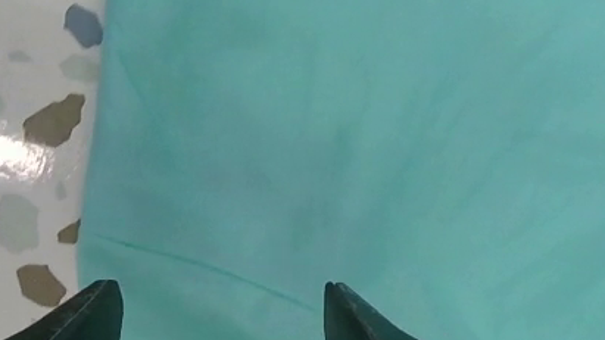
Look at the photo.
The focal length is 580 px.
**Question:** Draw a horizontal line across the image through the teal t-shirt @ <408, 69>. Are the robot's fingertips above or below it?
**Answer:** below

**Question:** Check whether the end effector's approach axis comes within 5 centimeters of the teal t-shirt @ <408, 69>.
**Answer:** no

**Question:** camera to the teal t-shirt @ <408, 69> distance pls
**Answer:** 23.4 centimeters

